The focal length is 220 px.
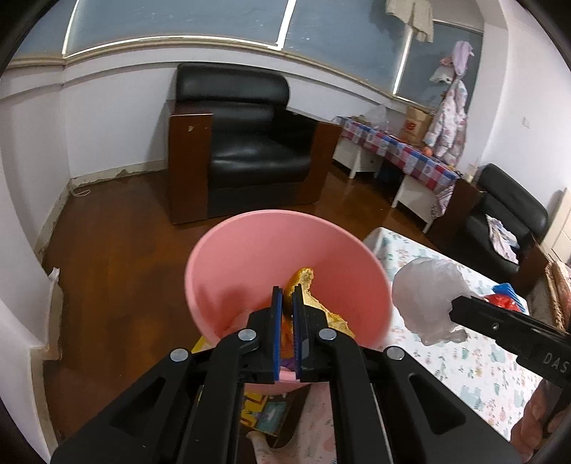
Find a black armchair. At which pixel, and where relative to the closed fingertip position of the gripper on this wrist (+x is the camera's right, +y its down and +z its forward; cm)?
(246, 150), offset (-19.3, -44.7, 87.1)

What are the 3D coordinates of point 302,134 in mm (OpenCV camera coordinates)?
(90, -562, 1130)

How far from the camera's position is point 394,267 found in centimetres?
30.7

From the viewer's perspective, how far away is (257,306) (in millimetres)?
392

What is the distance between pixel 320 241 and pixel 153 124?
1493mm

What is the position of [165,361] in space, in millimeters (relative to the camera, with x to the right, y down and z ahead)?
(-43, 45, 61)

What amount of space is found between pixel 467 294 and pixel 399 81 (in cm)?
281.7

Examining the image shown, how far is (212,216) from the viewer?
105.6 cm

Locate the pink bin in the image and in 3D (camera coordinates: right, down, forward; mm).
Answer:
[250,257], at (-52, 32, 313)

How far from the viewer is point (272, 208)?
123.9 cm

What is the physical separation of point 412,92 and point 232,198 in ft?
7.699

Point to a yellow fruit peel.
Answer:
(307, 286)

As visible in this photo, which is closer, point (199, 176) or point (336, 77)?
point (199, 176)

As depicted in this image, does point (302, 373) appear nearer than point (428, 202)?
Yes

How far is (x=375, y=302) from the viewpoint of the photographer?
23.3 cm

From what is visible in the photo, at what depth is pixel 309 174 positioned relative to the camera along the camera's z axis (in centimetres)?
121.2

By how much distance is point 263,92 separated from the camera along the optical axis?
123.8 cm

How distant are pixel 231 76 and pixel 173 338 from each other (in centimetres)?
142.7

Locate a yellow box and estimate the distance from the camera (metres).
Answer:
[258,408], 0.280 metres

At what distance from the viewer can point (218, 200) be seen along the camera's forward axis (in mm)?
1015

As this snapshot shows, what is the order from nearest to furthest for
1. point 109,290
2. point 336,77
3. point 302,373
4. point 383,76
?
1. point 302,373
2. point 109,290
3. point 336,77
4. point 383,76

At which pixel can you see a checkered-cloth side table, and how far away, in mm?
[403,157], 1451 mm
